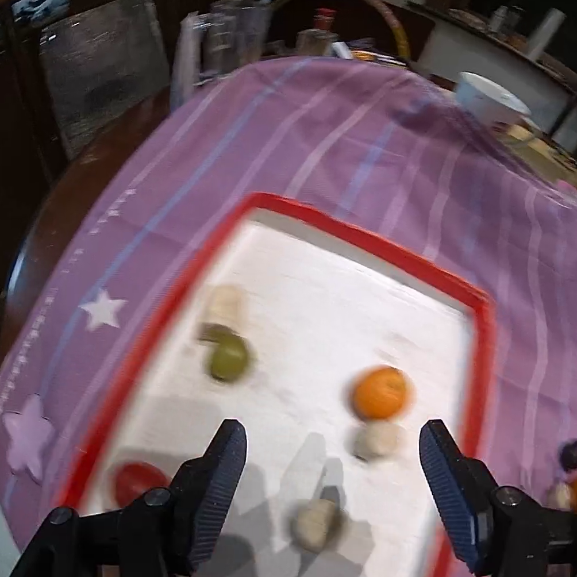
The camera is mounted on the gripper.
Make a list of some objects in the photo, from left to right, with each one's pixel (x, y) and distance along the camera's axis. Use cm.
red fruit: [133, 479], 14.4 cm
beige wooden block: [224, 310], 19.7 cm
green fruit: [230, 358], 19.2 cm
glass bottle with red cap: [317, 40], 43.7 cm
orange fruit: [382, 392], 19.7 cm
white bowl: [494, 106], 34.3 cm

